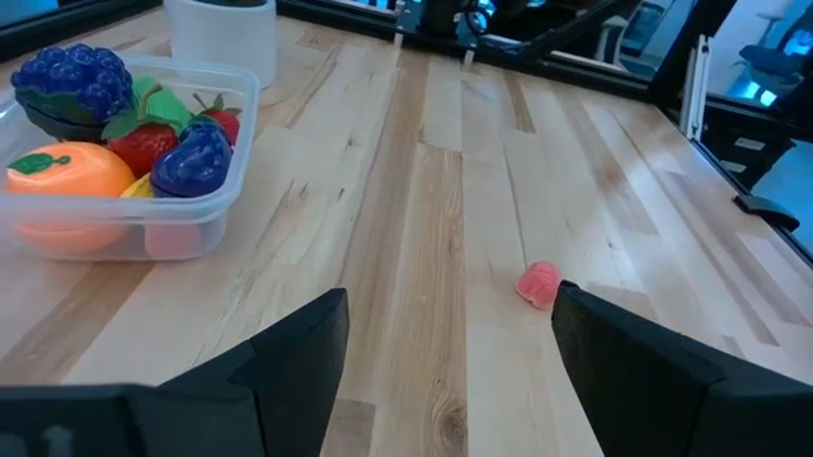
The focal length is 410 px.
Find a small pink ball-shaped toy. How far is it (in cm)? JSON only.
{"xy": [537, 284], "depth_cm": 25.4}
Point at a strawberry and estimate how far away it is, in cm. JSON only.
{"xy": [140, 133], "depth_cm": 21.9}
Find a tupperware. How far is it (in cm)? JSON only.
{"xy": [134, 229], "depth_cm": 19.9}
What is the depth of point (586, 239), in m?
0.328
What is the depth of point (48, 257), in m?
0.204
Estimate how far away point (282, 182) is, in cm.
30.3
